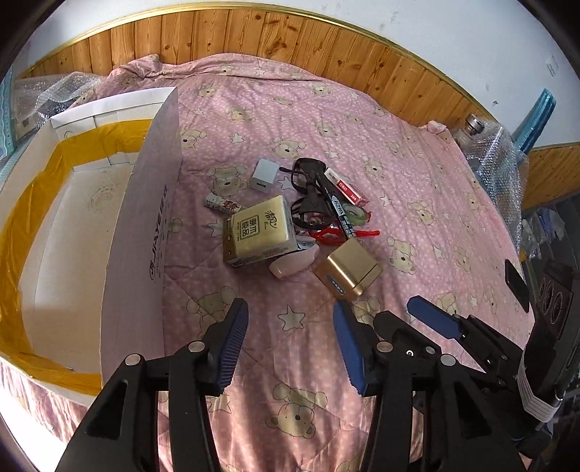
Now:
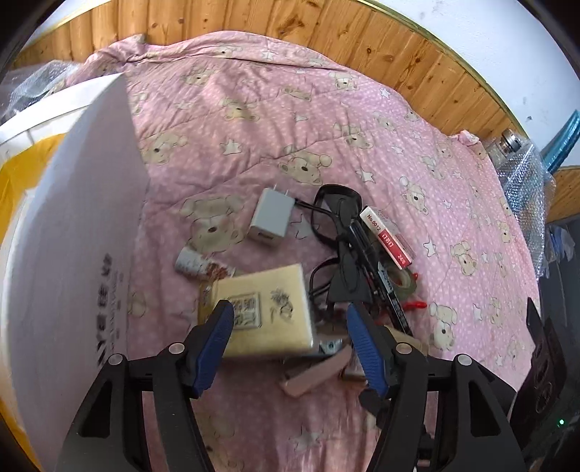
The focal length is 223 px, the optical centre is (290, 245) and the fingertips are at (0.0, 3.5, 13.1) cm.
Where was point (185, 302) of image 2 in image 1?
[210, 219]
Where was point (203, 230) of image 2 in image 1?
[221, 184]
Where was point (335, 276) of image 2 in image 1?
[304, 201]
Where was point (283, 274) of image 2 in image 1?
[271, 202]
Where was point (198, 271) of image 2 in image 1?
[219, 204]
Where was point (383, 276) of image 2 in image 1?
[336, 205]
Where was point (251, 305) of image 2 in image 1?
[253, 222]
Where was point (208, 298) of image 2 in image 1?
[229, 225]
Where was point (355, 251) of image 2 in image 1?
[318, 190]
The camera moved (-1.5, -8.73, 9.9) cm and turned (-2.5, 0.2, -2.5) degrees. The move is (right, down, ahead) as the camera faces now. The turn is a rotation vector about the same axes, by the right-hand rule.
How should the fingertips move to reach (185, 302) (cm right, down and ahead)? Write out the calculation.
In image 1: (210, 219)
Lens distortion: too large to triangulate
Depth by eye ≈ 15.3 cm
Right of the camera ≈ -8.0 cm
Down from the camera ≈ 4.3 cm
From the fingertips = (right, down, depth) - fingertips = (-8.0, 4.3, 15.3) - (0.0, 3.5, 13.1) = (-8.0, 0.8, 2.2) cm
Between the fingers? no
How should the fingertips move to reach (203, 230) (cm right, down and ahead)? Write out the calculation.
In image 1: (221, 184)
Lens distortion: too large to triangulate
Depth by eye ≈ 18.2 cm
Right of the camera ≈ -7.5 cm
Down from the camera ≈ -1.3 cm
From the fingertips = (right, down, depth) - fingertips = (-7.5, -1.3, 18.2) - (0.0, 3.5, 13.1) = (-7.5, -4.8, 5.1) cm
Between the fingers? no
